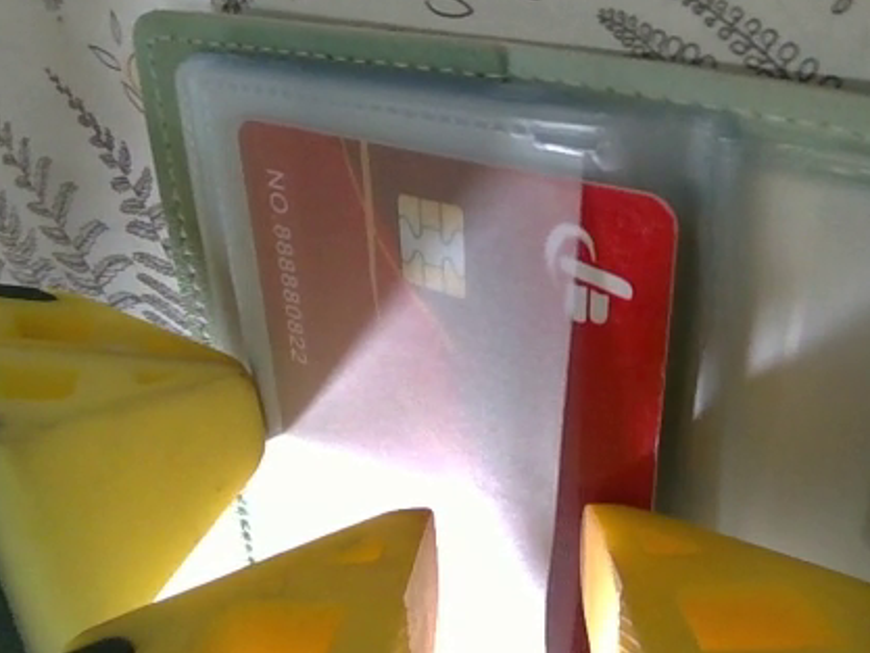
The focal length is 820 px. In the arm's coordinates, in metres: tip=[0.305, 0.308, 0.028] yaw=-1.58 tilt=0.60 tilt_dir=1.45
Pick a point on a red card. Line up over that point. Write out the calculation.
Red card: at (468, 313)
Spot straight below the gripper: (539, 519)
Error right in the picture ≈ -0.008 m
Error up in the picture ≈ 0.026 m
Picture right, in the arm's axes = (cos(yaw), sin(yaw)) = (cos(-1.58), sin(-1.58)) = (-0.009, -1.000)
Picture up, in the arm's axes = (-sin(yaw), cos(yaw)) = (1.000, -0.009)
Move = error right × picture right + error up × picture up = -0.008 × (-0.009, -1.000) + 0.026 × (1.000, -0.009) = (0.026, 0.008) m
Goal = tip + move = (0.305, 0.308) + (0.026, 0.008) = (0.331, 0.316) m
Distance to move = √(0.026² + 0.008²) = 0.027 m
Lined up already (within 0.02 m)? 0.027 ≥ 0.02, so no
